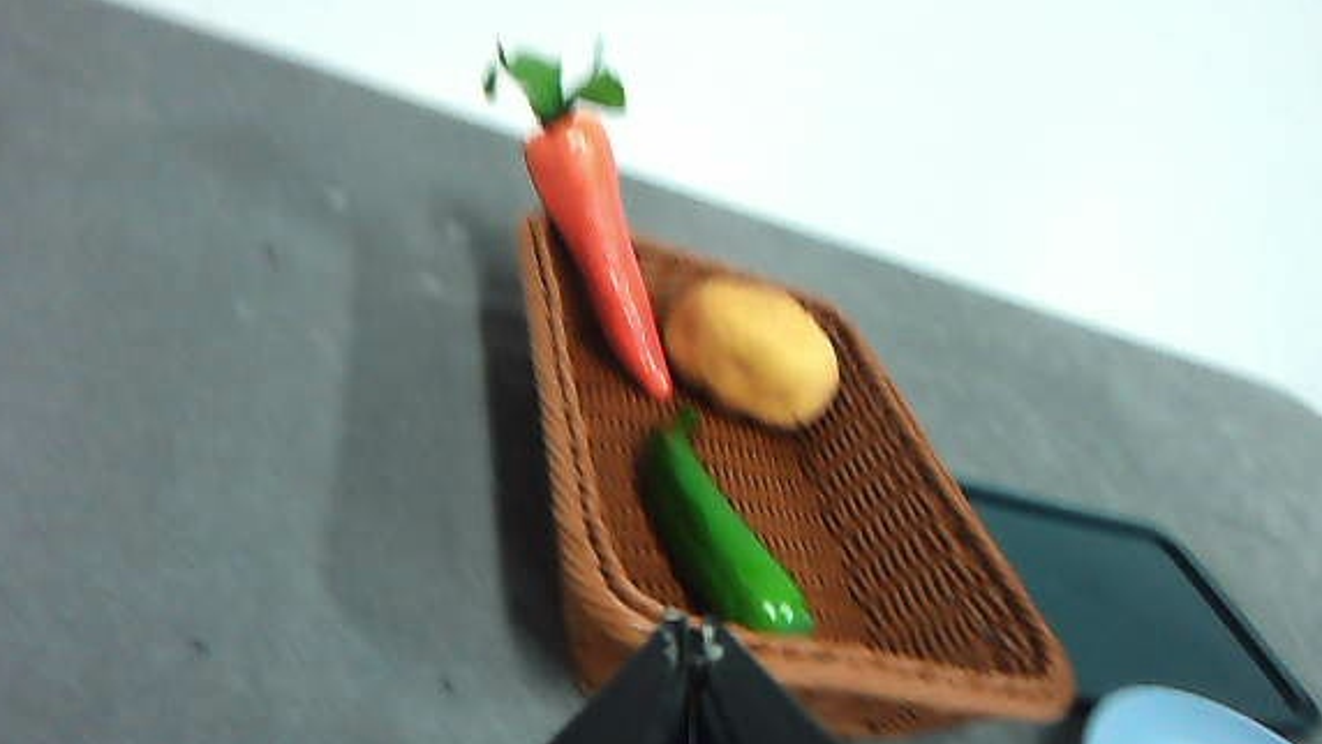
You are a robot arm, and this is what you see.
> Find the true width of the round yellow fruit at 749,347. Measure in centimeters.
6.5 centimetres
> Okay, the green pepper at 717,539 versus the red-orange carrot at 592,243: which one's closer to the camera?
the green pepper
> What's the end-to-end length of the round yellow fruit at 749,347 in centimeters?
9.5 centimetres
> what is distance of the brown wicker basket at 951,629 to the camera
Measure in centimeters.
41.5 centimetres
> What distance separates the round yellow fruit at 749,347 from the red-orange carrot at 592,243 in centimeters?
8.9 centimetres
